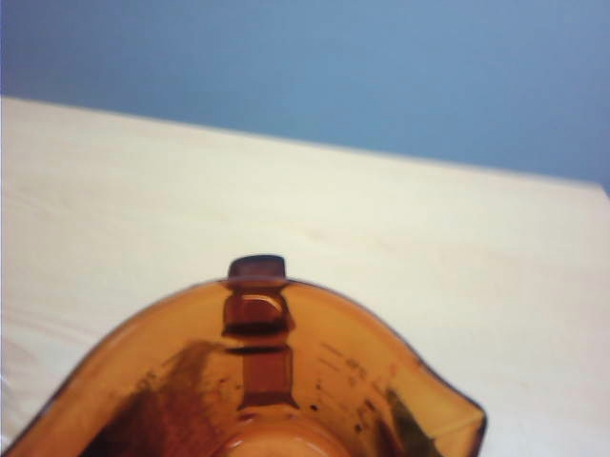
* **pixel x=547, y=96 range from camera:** 50.4 cm
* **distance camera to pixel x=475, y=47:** 48.2 cm
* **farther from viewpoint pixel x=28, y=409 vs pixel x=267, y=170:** pixel x=267, y=170
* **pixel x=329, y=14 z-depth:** 48.4 cm
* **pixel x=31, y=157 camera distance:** 49.6 cm
